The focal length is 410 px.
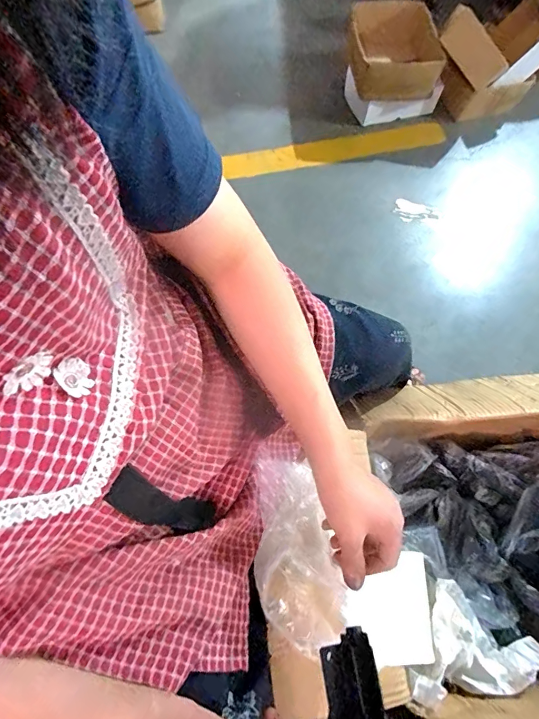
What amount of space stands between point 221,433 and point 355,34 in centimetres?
173.0

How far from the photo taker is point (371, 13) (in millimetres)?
1458

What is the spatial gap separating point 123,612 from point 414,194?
1380 mm

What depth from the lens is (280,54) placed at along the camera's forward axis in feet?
5.594

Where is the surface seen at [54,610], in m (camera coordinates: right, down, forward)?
(-0.168, 0.196, 0.322)

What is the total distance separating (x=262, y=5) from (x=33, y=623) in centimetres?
204.7

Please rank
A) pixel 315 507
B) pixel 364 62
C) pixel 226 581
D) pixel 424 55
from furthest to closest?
pixel 364 62 > pixel 424 55 > pixel 315 507 > pixel 226 581

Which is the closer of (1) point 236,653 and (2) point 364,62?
(1) point 236,653

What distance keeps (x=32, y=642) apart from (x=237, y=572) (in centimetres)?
18.1

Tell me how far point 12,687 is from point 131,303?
1.002 ft

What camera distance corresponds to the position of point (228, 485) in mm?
440

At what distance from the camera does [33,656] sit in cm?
32.6

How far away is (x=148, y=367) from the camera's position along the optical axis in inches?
12.42

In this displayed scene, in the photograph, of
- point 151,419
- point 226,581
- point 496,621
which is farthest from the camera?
point 496,621

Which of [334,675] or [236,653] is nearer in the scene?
[334,675]

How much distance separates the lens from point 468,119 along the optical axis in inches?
56.56

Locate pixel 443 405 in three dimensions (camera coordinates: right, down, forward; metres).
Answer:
(0.280, 0.074, 0.662)

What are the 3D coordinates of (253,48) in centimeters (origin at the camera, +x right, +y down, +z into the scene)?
(-6.2, -119.6, 158.8)

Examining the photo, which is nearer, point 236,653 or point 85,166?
point 85,166

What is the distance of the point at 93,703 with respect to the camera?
0.315 m

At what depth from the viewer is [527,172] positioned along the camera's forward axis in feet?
4.897

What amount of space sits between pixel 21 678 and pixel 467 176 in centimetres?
173.6

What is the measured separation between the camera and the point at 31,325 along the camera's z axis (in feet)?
0.697
